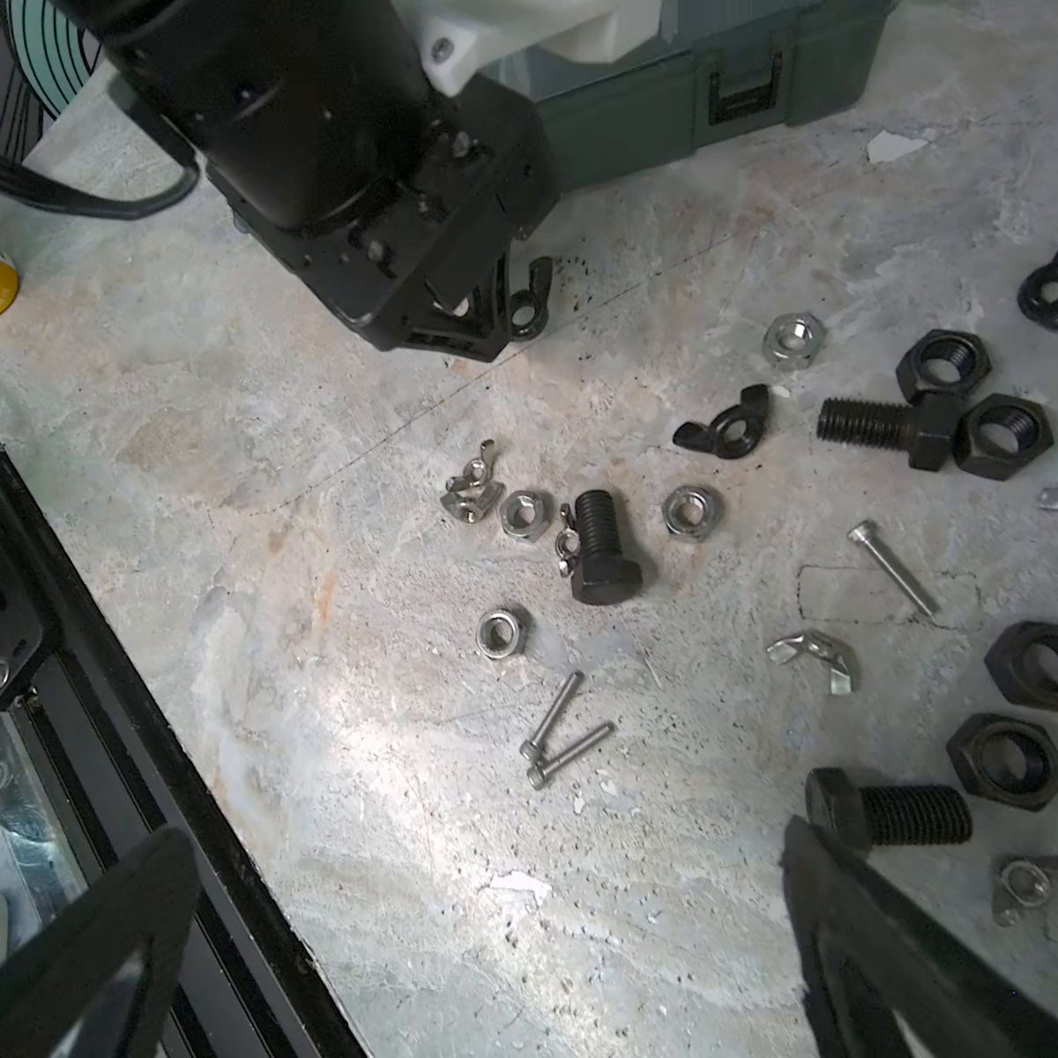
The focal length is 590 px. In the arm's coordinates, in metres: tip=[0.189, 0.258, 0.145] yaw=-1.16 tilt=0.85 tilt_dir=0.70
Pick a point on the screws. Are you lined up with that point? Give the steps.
Screws: pixel (576, 748)
Going straight down, the gripper lands at: (591, 798)
Gap right in the picture ≈ -0.004 m
Gap up in the picture ≈ 0.016 m
Picture right, in the arm's axes = (cos(yaw), sin(yaw)) = (cos(-1.16), sin(-1.16)) = (0.399, -0.917)
Picture up, in the arm's axes = (-sin(yaw), cos(yaw)) = (0.917, 0.399)
Move = gap right × picture right + gap up × picture up = -0.004 × (0.399, -0.917) + 0.016 × (0.917, 0.399) = (0.013, 0.010) m
Goal = tip + move = (0.189, 0.258) + (0.013, 0.010) = (0.202, 0.268) m
Length of the move = √(0.013² + 0.010²) = 0.016 m
Lined up (within 0.02 m)? 0.016 < 0.02, so yes
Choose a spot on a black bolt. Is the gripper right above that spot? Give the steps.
Black bolt: pixel (897, 817)
Going straight down, the gripper lands at: (591, 798)
Gap right in the picture ≈ 0.094 m
Gap up in the picture ≈ -0.003 m
Picture right, in the arm's axes = (cos(yaw), sin(yaw)) = (cos(-1.16), sin(-1.16)) = (0.399, -0.917)
Picture up, in the arm's axes = (-sin(yaw), cos(yaw)) = (0.917, 0.399)
Move = gap right × picture right + gap up × picture up = 0.094 × (0.399, -0.917) + (-0.003) × (0.917, 0.399) = (0.035, -0.087) m
Goal = tip + move = (0.189, 0.258) + (0.035, -0.087) = (0.224, 0.171) m
Length of the move = √(0.035² + (-0.087)²) = 0.094 m
Lined up (within 0.02 m)? 0.094 ≥ 0.02, so no
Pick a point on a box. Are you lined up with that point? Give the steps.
Box: pixel (711, 81)
Going straight down, the gripper lands at: (591, 798)
Gap right in the picture ≈ 0.071 m
Gap up in the picture ≈ 0.258 m
Picture right, in the arm's axes = (cos(yaw), sin(yaw)) = (cos(-1.16), sin(-1.16)) = (0.399, -0.917)
Picture up, in the arm's axes = (-sin(yaw), cos(yaw)) = (0.917, 0.399)
Move = gap right × picture right + gap up × picture up = 0.071 × (0.399, -0.917) + 0.258 × (0.917, 0.399) = (0.265, 0.038) m
Goal = tip + move = (0.189, 0.258) + (0.265, 0.038) = (0.454, 0.296) m
Length of the move = √(0.265² + 0.038²) = 0.268 m
Lined up (within 0.02 m)? 0.268 ≥ 0.02, so no
